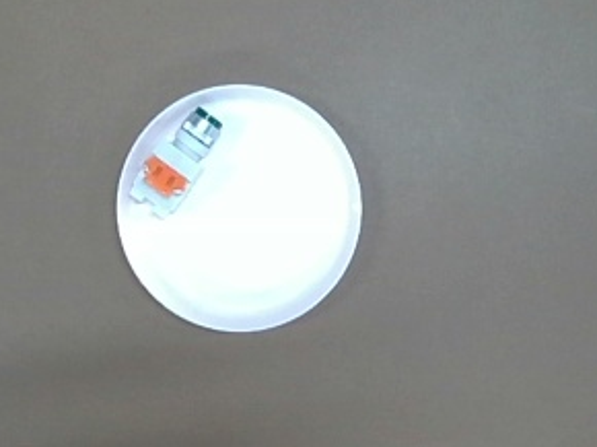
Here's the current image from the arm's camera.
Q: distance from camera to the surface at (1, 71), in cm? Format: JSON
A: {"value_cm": 61.8}
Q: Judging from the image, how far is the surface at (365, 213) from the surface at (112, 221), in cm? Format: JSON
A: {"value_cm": 19.6}
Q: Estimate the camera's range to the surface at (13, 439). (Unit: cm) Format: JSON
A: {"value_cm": 62.0}
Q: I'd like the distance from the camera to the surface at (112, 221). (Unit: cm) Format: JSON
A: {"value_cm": 62.0}
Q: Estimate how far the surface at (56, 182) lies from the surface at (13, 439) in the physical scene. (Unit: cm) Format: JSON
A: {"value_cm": 21.0}
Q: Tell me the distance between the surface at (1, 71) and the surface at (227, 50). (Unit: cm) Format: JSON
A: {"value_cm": 17.4}
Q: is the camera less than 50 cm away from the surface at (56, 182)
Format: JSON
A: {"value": false}
